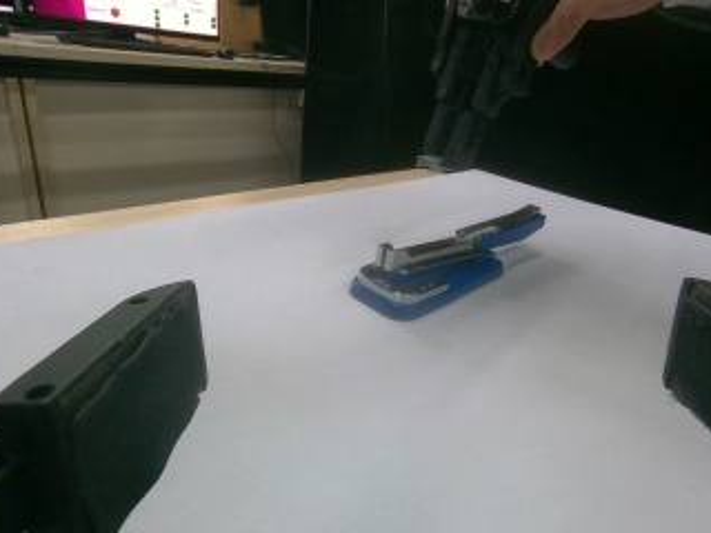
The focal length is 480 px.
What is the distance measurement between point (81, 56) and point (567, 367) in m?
1.462

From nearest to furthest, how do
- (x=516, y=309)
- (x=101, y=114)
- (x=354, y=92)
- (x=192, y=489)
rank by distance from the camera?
(x=192, y=489)
(x=516, y=309)
(x=101, y=114)
(x=354, y=92)

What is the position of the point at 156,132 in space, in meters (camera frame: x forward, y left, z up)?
(1.568, 0.629, 0.428)

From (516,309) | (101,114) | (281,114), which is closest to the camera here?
(516,309)

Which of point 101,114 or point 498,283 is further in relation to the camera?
point 101,114

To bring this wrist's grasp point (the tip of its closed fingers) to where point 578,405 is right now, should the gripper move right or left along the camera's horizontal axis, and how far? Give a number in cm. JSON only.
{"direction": "right", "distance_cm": 10.4}

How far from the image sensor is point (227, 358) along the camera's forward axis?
10.32 inches

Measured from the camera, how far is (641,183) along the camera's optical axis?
2.881ft

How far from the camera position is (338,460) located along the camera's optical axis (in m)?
0.206

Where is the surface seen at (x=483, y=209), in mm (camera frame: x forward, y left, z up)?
(553, -149, 66)

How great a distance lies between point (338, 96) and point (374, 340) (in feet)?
4.871

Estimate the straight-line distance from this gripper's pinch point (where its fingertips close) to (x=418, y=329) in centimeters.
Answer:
19.8

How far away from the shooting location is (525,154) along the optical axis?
3.313ft

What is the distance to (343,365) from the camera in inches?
10.48

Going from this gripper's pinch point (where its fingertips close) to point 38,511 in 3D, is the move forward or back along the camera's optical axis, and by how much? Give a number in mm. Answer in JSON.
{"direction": "back", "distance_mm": 53}

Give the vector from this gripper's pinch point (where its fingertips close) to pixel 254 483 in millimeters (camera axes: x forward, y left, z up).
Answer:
(80, 56, -78)

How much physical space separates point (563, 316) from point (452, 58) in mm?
198

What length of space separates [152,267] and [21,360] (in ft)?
0.366

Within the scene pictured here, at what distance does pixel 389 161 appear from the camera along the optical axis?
1.553 metres

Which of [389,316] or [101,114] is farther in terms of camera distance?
[101,114]

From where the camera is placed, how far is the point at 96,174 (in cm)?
150.0

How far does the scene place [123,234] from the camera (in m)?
0.391

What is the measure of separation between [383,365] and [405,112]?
1300 mm

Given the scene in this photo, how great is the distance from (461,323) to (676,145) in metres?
0.758

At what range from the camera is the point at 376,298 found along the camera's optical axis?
0.325 metres

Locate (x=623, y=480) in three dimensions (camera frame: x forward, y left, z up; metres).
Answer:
(0.208, -0.120, -0.096)

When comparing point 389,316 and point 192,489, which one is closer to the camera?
point 192,489
